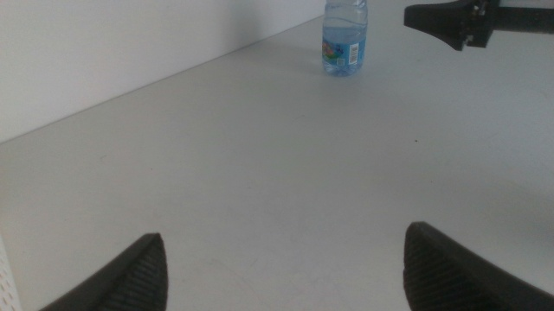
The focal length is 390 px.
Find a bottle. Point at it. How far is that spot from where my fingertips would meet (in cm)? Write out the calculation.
Where the fingertips would meet: at (290, 256), depth ≈ 11.9 cm
Bottle: at (345, 39), depth ≈ 56.6 cm
Ahead = object depth - fingertip depth = 56.6 - 11.9 = 44.7 cm
Right of the fingertips ≈ 9.5 cm
Down from the fingertips ≈ -19.8 cm
Straight-line distance = sqrt(ahead^2 + right^2 + down^2) = sqrt(44.7^2 + 9.5^2 + (-19.8)^2) = 49.8 cm
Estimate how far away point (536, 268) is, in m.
0.382
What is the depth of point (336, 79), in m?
0.614
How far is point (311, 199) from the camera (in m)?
0.460
